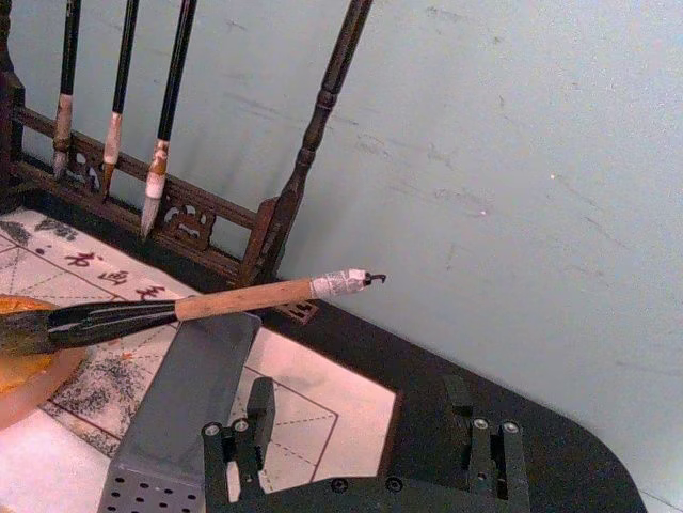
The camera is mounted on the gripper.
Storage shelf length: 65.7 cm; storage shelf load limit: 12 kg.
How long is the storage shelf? The storage shelf is 65.7 cm long.
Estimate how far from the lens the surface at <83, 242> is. Roughly 38.8 cm
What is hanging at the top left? Three calligraphy brushes
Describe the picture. A black gripper faces a large brush with a wooden handle lying across a grey tray and an orange-filled dish, with more brushes hanging from a dark carved wooden rack against a pale wall.
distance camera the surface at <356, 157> Roughly 39.8 cm
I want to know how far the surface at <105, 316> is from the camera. Roughly 23.3 cm
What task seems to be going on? The robot seems to be handling a calligraphy brush, perhaps to pick it up or put it away.
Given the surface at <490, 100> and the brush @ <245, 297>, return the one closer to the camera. The brush @ <245, 297>
